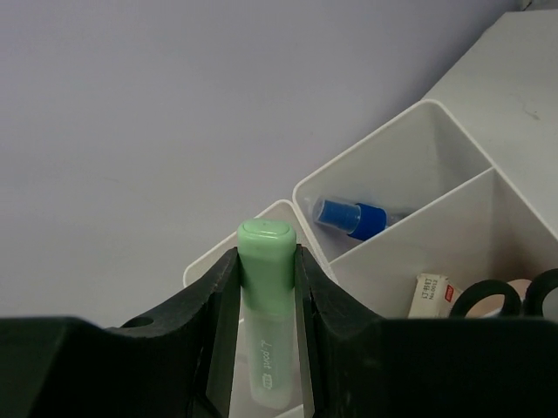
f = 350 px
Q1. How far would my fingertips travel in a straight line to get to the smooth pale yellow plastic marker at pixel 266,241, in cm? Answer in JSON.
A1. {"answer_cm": 2.5}

